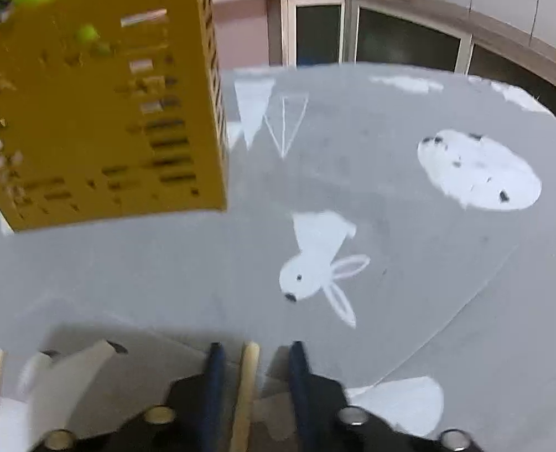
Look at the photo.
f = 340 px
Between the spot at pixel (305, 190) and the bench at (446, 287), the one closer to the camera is the bench at (446, 287).
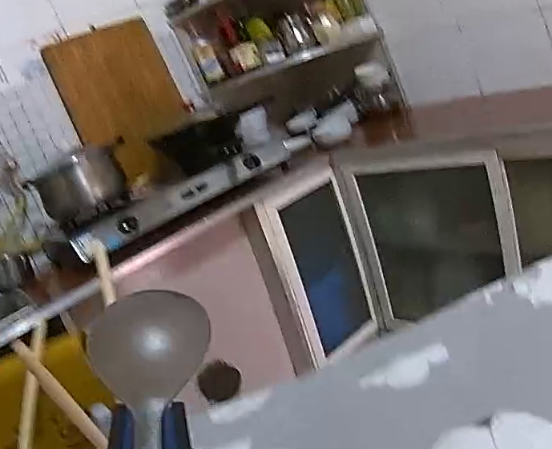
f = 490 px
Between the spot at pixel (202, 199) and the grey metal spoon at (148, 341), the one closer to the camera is the grey metal spoon at (148, 341).
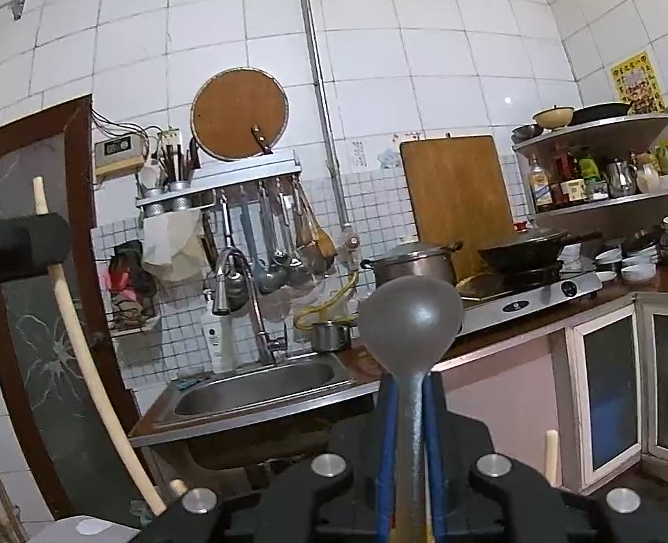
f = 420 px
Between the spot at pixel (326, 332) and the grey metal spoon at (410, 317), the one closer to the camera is the grey metal spoon at (410, 317).
